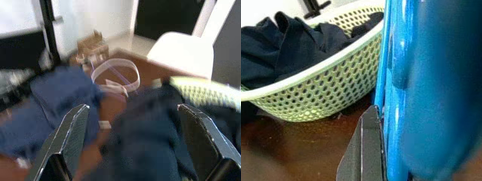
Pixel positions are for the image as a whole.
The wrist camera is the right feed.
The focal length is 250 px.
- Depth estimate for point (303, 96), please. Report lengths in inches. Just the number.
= 12.1
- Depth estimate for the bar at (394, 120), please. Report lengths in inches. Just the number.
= 2.6
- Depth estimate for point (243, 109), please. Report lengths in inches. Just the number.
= 16.2
